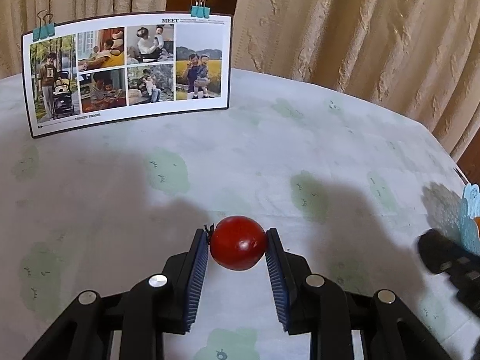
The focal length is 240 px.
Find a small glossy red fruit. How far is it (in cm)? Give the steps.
Pixel: (237, 243)
Opposite edges: (214, 227), (260, 258)
Apparent size = sqrt((260 - 214)**2 + (258 - 227)**2) = 55 px
True size ~ 2.7 cm
Distance from the camera = focal length * true size / apparent size = 240 * 2.7 / 55 = 11.8 cm
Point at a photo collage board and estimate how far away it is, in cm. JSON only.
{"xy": [103, 69], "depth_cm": 24.6}
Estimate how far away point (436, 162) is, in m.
0.39
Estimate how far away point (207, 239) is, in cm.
11.7
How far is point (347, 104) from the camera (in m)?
0.44
